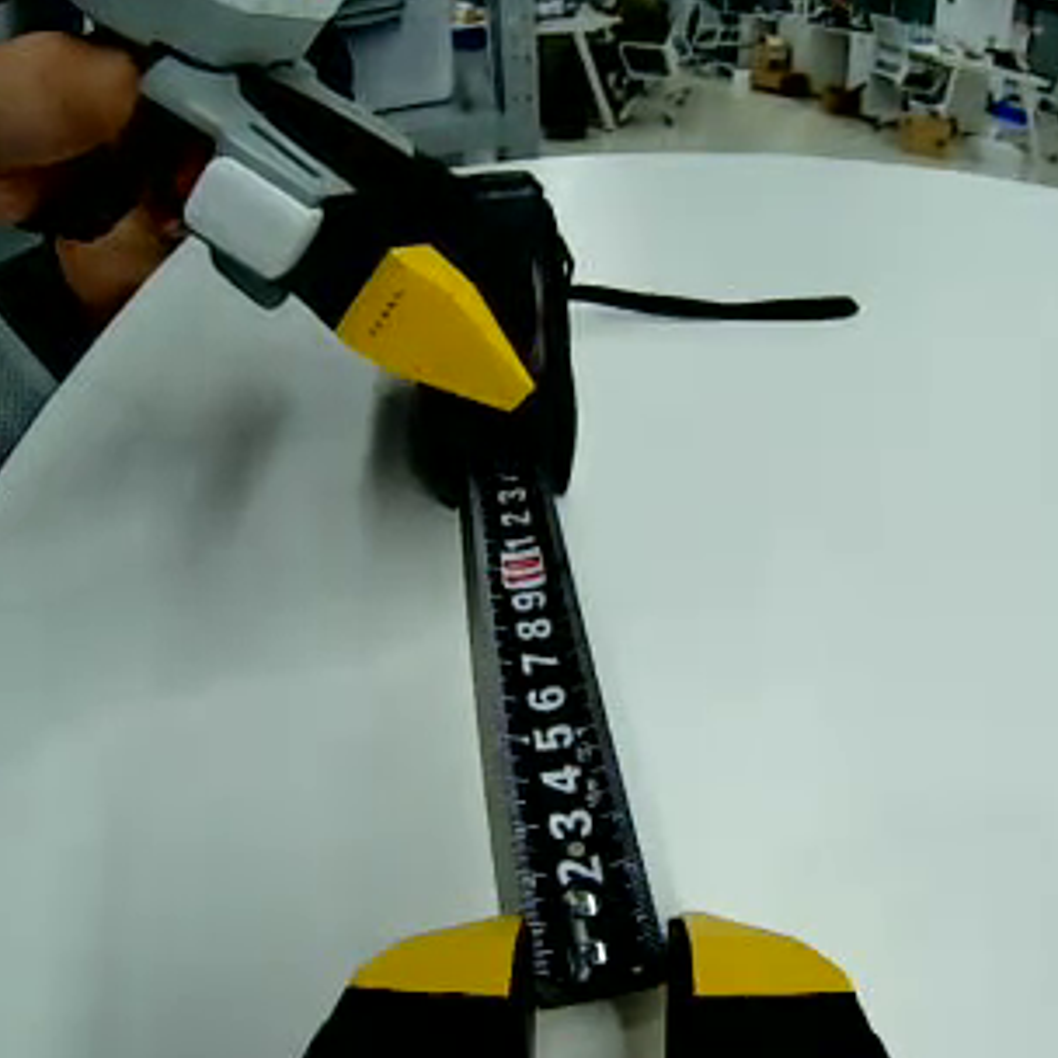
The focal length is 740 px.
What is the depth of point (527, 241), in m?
0.182
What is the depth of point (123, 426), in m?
0.258
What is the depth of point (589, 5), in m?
3.176
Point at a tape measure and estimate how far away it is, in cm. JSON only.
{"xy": [562, 809], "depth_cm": 12.8}
